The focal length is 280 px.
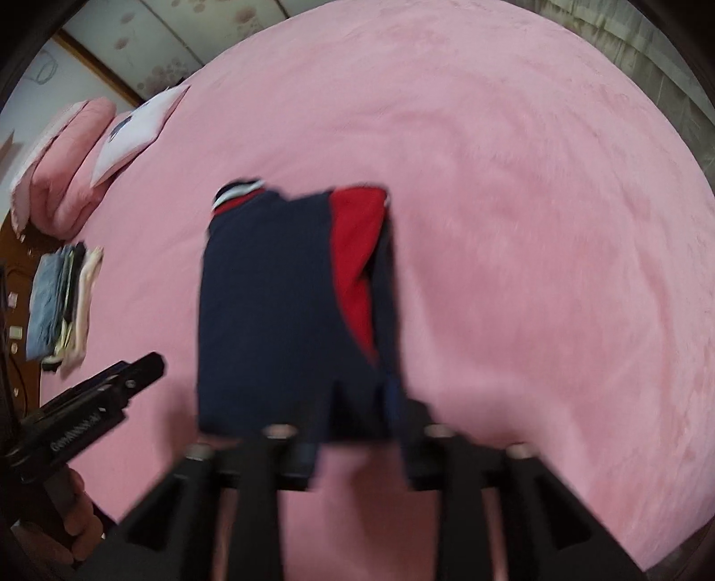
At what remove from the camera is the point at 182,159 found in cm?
37.5

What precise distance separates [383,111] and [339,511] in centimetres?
35.8

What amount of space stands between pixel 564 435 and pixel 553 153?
0.223 m

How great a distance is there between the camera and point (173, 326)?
0.826 ft

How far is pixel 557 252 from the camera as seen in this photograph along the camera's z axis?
0.151 metres

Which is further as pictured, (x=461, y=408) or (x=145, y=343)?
(x=145, y=343)

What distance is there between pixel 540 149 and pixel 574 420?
215 mm

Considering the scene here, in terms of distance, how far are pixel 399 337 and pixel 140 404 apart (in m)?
0.324

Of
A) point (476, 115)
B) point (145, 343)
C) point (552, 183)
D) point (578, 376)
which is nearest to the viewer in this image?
point (578, 376)

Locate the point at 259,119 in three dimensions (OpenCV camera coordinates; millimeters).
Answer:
(-143, -272, 311)

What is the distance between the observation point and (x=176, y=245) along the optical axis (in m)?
0.288

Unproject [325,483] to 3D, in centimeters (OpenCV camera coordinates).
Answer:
(-2.2, 12.1, 16.2)

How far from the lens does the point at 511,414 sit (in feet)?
0.456

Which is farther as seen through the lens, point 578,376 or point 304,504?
point 304,504

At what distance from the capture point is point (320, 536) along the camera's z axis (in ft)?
0.496

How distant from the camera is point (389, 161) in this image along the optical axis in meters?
0.213

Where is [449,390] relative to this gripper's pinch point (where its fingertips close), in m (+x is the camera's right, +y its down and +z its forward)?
(0.055, 0.014, 0.027)

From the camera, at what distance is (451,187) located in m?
0.188

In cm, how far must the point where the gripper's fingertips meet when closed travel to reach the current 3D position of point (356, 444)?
6.1

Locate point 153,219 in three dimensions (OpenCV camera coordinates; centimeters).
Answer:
(-33.9, -14.7, 34.4)

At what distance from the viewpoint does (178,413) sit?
221 mm

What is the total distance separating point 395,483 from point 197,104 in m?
0.878

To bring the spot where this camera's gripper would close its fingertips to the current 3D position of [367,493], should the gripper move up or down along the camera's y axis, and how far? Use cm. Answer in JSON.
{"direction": "down", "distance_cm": 8.6}

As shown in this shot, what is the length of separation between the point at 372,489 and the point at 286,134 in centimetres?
36.0

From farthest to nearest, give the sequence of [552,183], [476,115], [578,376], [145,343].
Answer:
1. [145,343]
2. [476,115]
3. [552,183]
4. [578,376]

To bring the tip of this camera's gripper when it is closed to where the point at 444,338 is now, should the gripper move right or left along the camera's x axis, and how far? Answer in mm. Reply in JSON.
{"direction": "right", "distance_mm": 53}

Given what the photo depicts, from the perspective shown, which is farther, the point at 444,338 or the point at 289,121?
the point at 289,121
